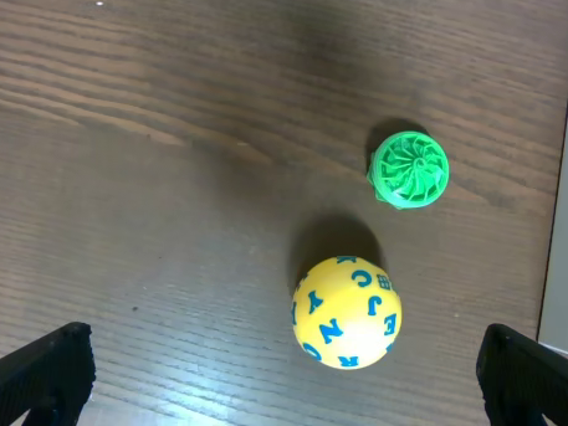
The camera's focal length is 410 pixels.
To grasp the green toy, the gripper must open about 5.3 cm.
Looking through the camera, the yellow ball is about 21.7 cm away.
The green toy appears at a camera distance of 26.3 cm.
